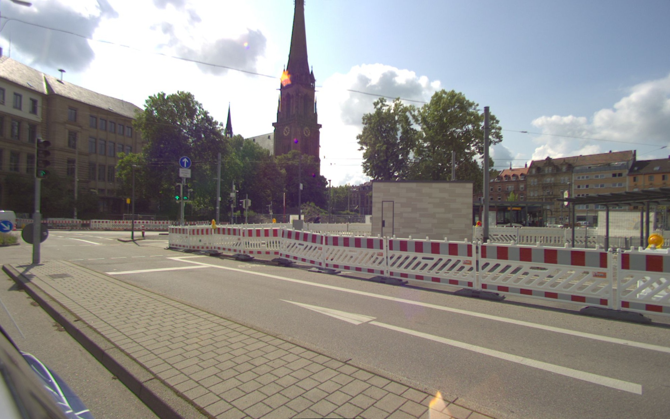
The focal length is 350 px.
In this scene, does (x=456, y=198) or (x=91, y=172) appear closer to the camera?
(x=456, y=198)

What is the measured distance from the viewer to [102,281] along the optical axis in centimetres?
701

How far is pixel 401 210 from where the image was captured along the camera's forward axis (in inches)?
511

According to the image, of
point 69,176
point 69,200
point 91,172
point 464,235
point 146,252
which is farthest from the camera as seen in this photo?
point 91,172

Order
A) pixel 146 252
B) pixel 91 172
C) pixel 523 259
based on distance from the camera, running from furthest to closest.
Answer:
pixel 91 172 → pixel 146 252 → pixel 523 259

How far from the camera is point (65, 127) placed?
181ft

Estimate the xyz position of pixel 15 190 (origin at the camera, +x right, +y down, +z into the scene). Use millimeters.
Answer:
(-42355, -2357, 46982)

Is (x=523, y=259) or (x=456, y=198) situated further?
(x=456, y=198)

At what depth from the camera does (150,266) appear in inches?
420

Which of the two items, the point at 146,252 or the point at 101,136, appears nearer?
the point at 146,252

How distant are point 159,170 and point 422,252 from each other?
177 feet

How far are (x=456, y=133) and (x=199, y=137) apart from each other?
4001 centimetres

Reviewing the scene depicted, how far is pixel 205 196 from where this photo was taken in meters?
64.9

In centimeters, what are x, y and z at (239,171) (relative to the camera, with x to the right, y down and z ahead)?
(-1538, -611, 5948)

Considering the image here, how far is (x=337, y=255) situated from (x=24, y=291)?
10851 mm

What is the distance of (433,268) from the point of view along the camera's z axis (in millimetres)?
11740

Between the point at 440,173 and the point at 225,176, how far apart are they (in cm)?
3322

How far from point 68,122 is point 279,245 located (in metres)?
56.2

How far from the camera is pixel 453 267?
11942 mm

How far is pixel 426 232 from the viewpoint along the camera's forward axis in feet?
42.1

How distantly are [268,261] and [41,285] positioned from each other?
7.24 meters

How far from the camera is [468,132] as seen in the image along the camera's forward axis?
50994mm

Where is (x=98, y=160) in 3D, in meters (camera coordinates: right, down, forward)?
(-40.58, -8.20, 61.21)
